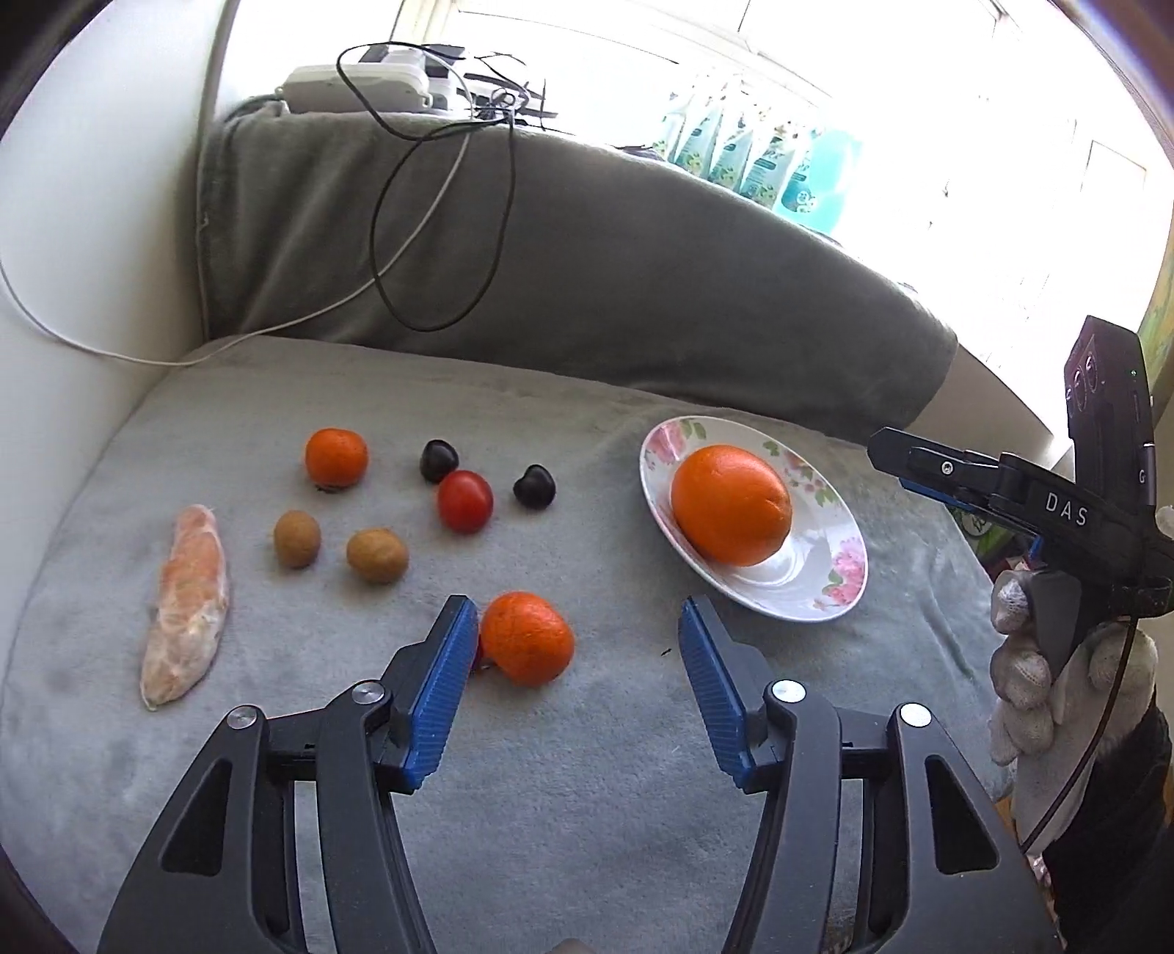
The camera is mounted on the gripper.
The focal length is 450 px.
Q1. Determine the physical width of the tomato at (462, 494). (Unit: inches) Roughly is fine. Leave out the unit.
A1. 1

Q2. Compute the depth of the white flowered plate in camera coordinates. (Unit: inches) Roughly is fine. Leave out the unit.
A2. 10

